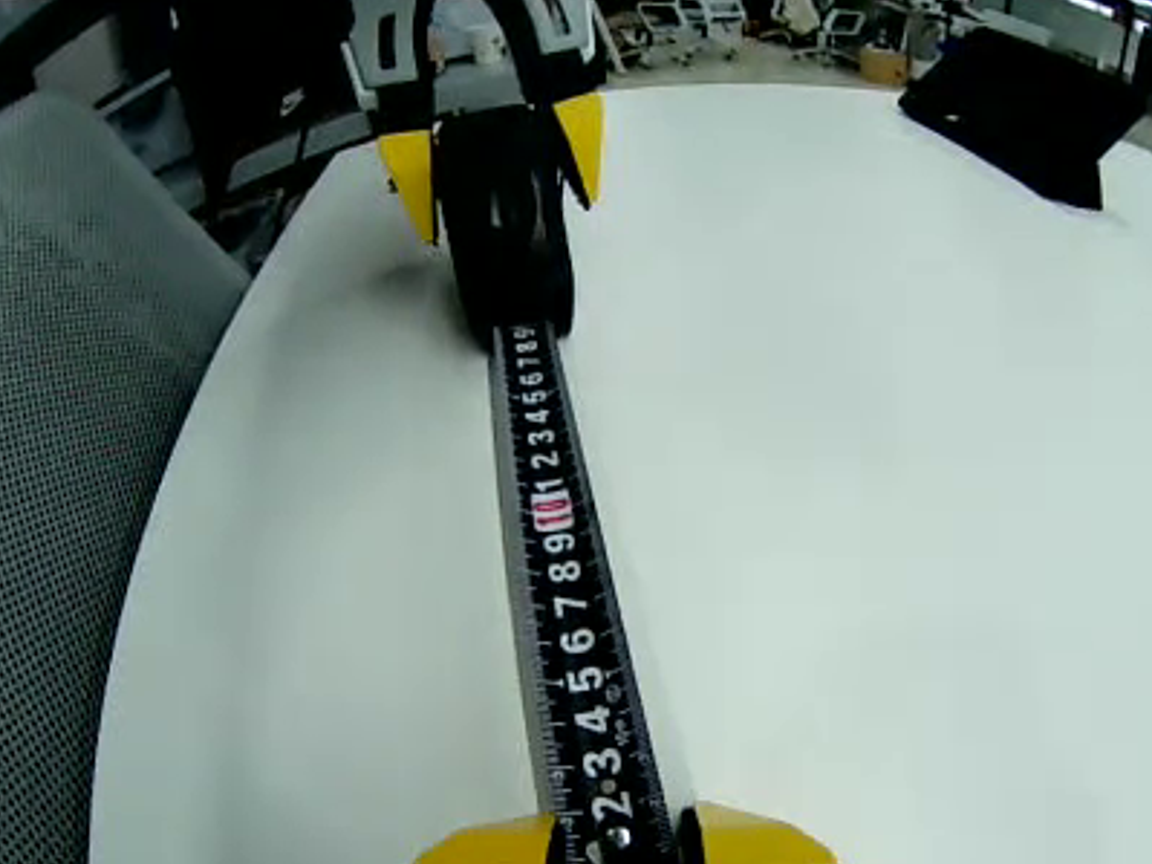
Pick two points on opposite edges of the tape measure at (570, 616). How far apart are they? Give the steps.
Physical size ≈ 2.5 cm
Opposite edges: (518, 629), (616, 605)
Apparent size = √((616 - 518)² + (629 - 605)²) = 101 px
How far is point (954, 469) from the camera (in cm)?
18.1
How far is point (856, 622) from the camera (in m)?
0.153
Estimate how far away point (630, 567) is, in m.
0.168
